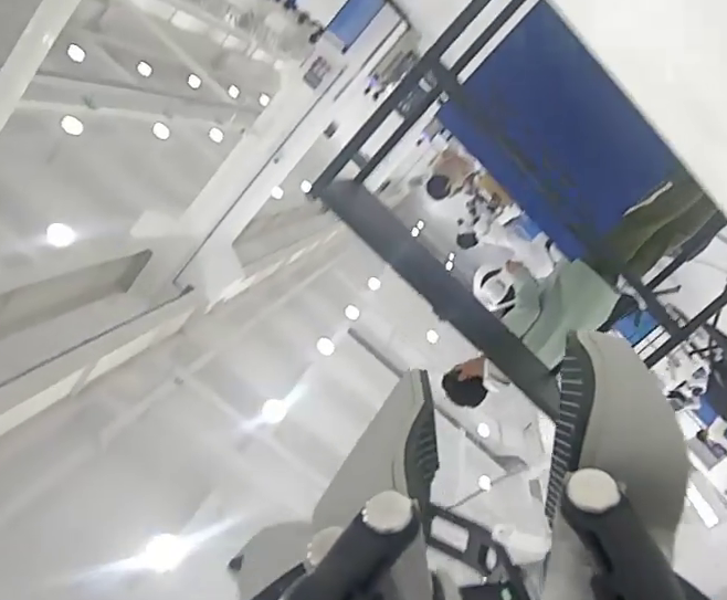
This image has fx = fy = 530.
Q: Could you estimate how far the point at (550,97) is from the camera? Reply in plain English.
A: In camera coordinates, the point at (550,97) has a depth of 1.52 m.
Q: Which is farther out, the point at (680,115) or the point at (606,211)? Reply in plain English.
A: Looking at the point at (680,115) and the point at (606,211), the one further back is the point at (606,211).
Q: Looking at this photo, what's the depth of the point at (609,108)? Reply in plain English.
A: The range from the camera to the point at (609,108) is 1.48 m.
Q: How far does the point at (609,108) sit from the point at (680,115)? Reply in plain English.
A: As the crow flies, the point at (680,115) to the point at (609,108) is 1.24 m.
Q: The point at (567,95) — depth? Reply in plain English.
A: The point at (567,95) sits 1.51 m from the camera.
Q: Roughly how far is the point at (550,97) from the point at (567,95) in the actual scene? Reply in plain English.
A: The point at (550,97) and the point at (567,95) sit about 0.05 m from each other.
